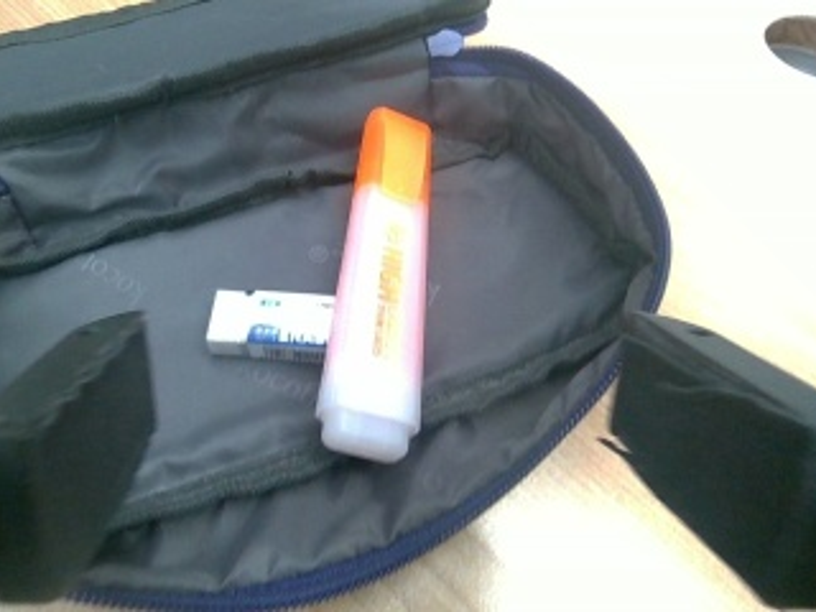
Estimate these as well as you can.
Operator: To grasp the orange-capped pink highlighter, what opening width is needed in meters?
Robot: 0.023 m
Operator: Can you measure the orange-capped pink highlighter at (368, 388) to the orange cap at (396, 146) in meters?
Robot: 0.089 m
